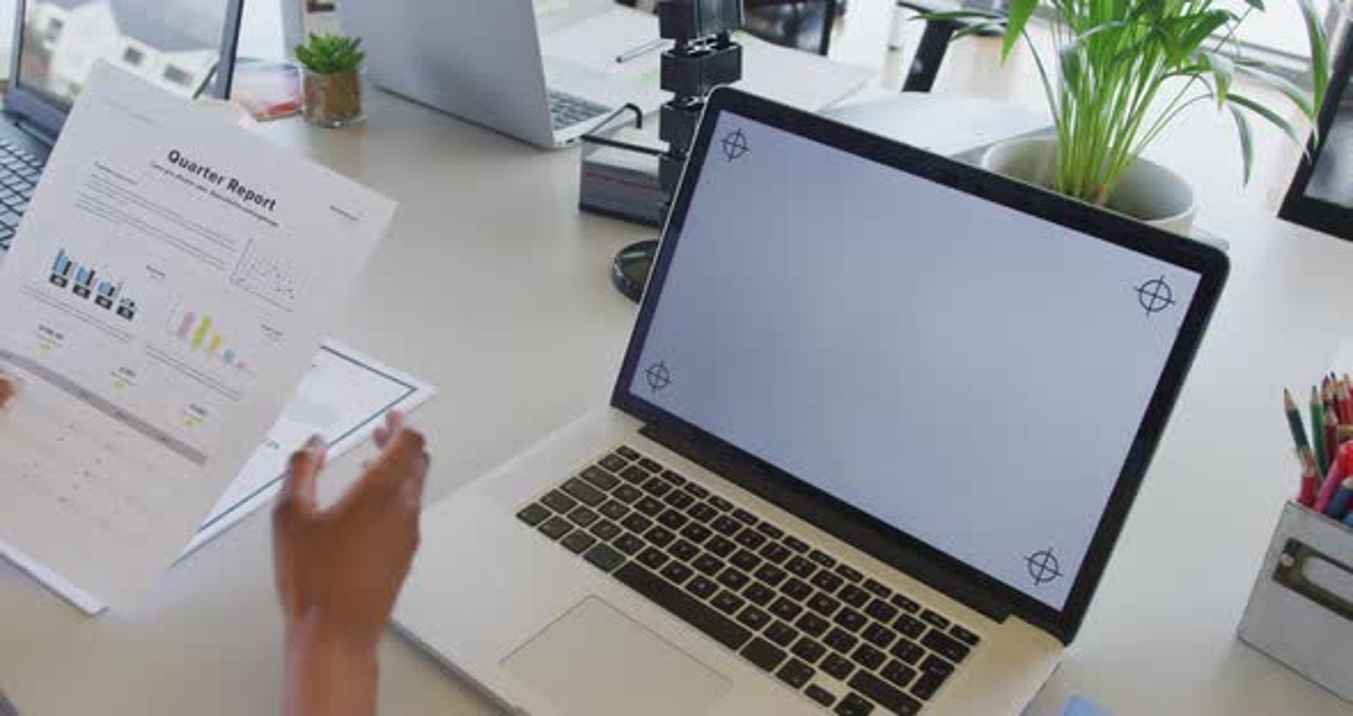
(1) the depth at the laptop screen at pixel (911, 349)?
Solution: About 101.7 cm.
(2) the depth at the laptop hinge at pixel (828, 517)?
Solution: About 103.5 cm.
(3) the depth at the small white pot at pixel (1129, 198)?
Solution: About 126.1 cm.
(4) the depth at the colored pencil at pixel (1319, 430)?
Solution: About 97.1 cm.
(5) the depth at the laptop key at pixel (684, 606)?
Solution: About 96.7 cm.
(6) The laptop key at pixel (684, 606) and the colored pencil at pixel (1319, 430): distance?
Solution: It comes to 38.5 cm.
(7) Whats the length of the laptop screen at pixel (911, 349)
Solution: Looks like 30.3 cm.
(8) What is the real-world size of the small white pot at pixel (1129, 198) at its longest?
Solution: I'd say 16.4 cm.
